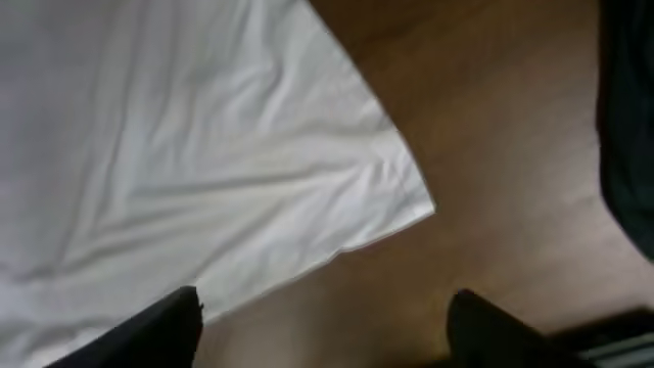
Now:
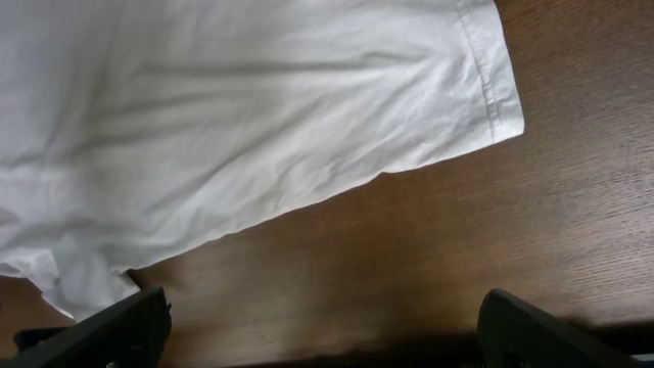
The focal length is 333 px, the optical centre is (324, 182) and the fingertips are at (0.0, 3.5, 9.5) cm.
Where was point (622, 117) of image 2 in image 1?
[506, 192]
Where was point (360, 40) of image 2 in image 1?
[305, 156]
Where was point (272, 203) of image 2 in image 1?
[257, 284]
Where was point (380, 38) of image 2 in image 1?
[320, 153]
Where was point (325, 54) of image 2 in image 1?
[281, 168]
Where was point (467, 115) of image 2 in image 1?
[393, 202]
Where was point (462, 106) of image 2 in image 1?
[388, 196]
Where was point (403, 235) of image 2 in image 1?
[366, 293]
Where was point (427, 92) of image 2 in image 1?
[361, 188]
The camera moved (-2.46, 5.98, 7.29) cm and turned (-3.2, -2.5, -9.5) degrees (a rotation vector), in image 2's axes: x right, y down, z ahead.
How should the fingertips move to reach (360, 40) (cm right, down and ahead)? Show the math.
Match in image 1: (305, 156)
Lens distortion: small
Corrected for the turn = (305, 156) rotated by (3.2, 2.5, 9.5) degrees = (326, 136)
Parallax in y = 136 - 40 = 96 px
Pixels from centre = 136 - 182 = -46 px
Depth = (focal length * move down - pixels from centre * move ahead) / parallax = (333 * 5.98 - (-46) * 7.29) / 96 = (1991.34 - (-335.34)) / 96 = 2326.68 / 96 = 24.2 cm
Right of the camera = (x - centre x) * depth / focal length = (360 - 324) * 24.2 / 333 = 2.6 cm
Down from the camera = (y - centre y) * depth / focal length = (40 - 182) * 24.2 / 333 = -10.3 cm
Offset = (right, down, depth) - fingertips = (2.6, -10.3, 24.2) - (0.0, 3.5, 9.5) = (2.6, -13.8, 14.7) cm
Would the fingertips close on that exact spot? no
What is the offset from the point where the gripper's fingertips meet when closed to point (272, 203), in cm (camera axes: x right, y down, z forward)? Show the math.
Match in image 1: (257, 284)
Lens distortion: small
Corrected for the turn = (257, 284) rotated by (3.2, 2.5, 9.5) degrees = (259, 252)
Parallax in y = 252 - 203 = 49 px
Pixels from centre = 252 - 182 = 70 px
Depth = (focal length * move down - pixels from centre * move ahead) / parallax = (333 * 5.98 - 70 * 7.29) / 49 = (1991.34 - 510.3) / 49 = 1481.04 / 49 = 30.2 cm
Right of the camera = (x - centre x) * depth / focal length = (272 - 324) * 30.2 / 333 = -4.7 cm
Down from the camera = (y - centre y) * depth / focal length = (203 - 182) * 30.2 / 333 = 1.9 cm
Offset = (right, down, depth) - fingertips = (-4.7, 1.9, 30.2) - (0.0, 3.5, 9.5) = (-4.7, -1.6, 20.7) cm
Would the fingertips close on that exact spot? no
